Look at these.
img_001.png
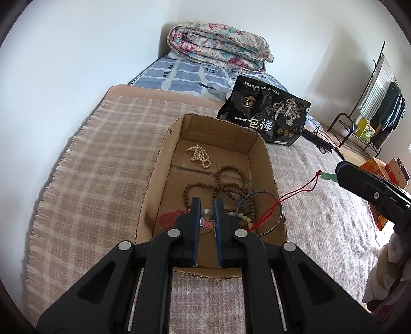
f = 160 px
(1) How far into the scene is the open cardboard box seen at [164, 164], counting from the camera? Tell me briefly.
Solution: 24.0 centimetres.
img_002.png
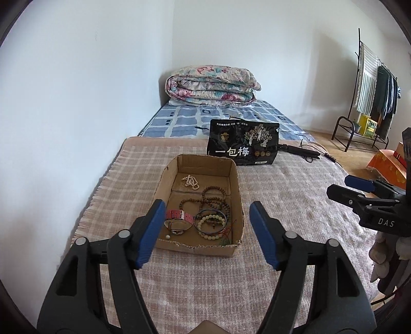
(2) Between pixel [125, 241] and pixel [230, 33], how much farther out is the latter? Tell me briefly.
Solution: Pixel [230, 33] is 113.2 centimetres farther back.
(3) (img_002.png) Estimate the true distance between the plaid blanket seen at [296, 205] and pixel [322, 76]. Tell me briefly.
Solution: Roughly 200.3 centimetres.
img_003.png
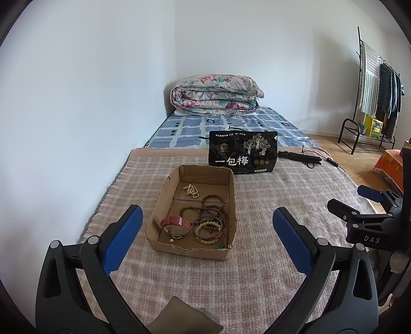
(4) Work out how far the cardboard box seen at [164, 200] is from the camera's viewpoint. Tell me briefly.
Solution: Maybe 38.2 centimetres.
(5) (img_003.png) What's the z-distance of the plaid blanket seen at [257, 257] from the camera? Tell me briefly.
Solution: Looks like 28.0 centimetres.
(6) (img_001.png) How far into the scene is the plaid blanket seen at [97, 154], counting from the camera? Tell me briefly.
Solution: Estimated at 24.9 centimetres.
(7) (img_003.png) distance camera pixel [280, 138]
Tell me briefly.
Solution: About 84.7 centimetres.
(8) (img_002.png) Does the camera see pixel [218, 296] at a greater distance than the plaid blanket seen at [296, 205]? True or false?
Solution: false
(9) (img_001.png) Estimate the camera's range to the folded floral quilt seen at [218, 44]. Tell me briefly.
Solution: 83.2 centimetres, roughly.
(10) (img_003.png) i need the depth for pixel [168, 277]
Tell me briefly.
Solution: About 24.5 centimetres from the camera.
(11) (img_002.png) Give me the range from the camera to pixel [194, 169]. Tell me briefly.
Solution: 46.1 centimetres from the camera.
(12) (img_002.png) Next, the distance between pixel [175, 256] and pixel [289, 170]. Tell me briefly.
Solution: Close to 45.8 centimetres.
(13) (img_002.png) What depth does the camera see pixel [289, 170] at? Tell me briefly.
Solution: It's roughly 50.6 centimetres from the lens.
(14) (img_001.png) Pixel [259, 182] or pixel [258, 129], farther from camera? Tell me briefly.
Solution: I'd go with pixel [258, 129].
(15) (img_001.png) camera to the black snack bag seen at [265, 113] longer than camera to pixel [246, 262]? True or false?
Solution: true
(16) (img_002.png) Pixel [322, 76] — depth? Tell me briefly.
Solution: Approximately 138.7 centimetres.
